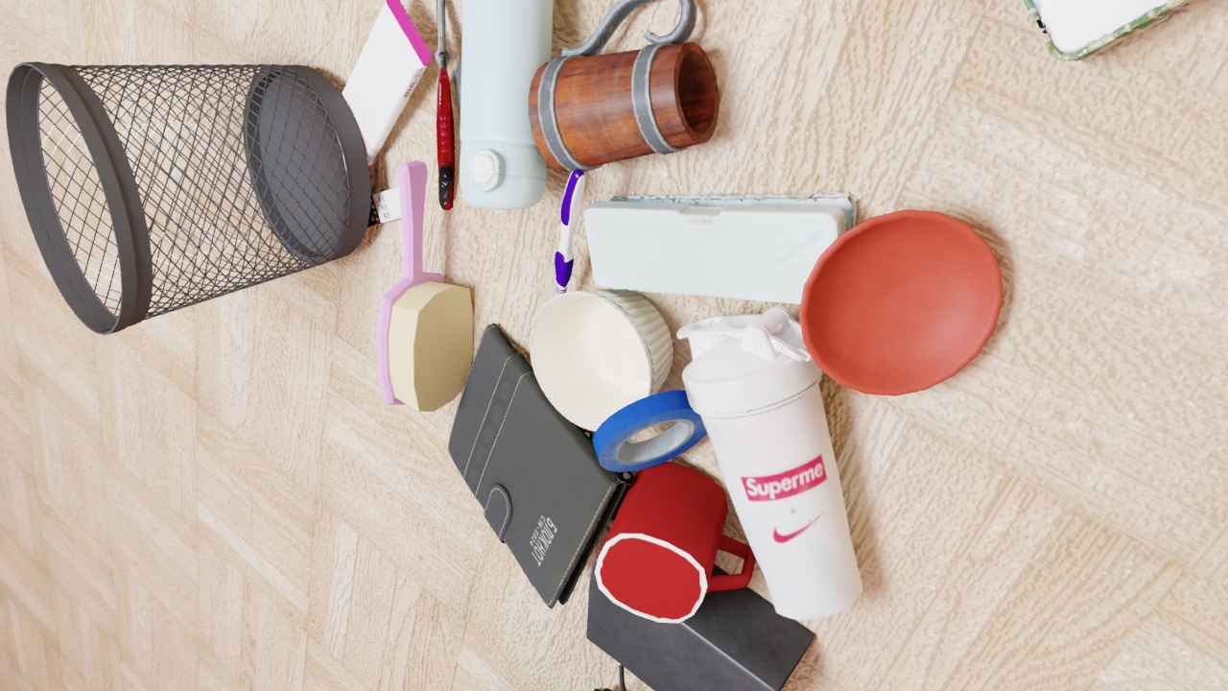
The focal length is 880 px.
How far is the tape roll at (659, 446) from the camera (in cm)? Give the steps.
Opposite edges: (596, 455), (699, 414)
Physical size across the view ≈ 8.4 cm
Size in the image = √((699 - 596)² + (455 - 414)²) = 111 px
Depth = focal length · physical size / size in the image = 880 · 8.4 / 111 = 66.6 cm
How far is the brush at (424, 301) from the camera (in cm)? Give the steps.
Opposite edges: (423, 162), (421, 411)
Physical size across the view ≈ 22.2 cm
Size in the image = √((423 - 421)² + (411 - 162)²) = 249 px
Depth = focal length · physical size / size in the image = 880 · 22.2 / 249 = 78.5 cm
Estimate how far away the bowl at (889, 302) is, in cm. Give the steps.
Opposite edges: (800, 304), (1002, 304)
Physical size across the view ≈ 12.6 cm
Size in the image = 1002 - 800 = 202 px
Depth = focal length · physical size / size in the image = 880 · 12.6 / 202 = 54.9 cm
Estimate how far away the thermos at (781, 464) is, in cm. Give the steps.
Opposite edges: (725, 315), (846, 609)
Physical size across the view ≈ 22.7 cm
Size in the image = √((846 - 725)² + (609 - 315)²) = 318 px
Depth = focal length · physical size / size in the image = 880 · 22.7 / 318 = 62.8 cm
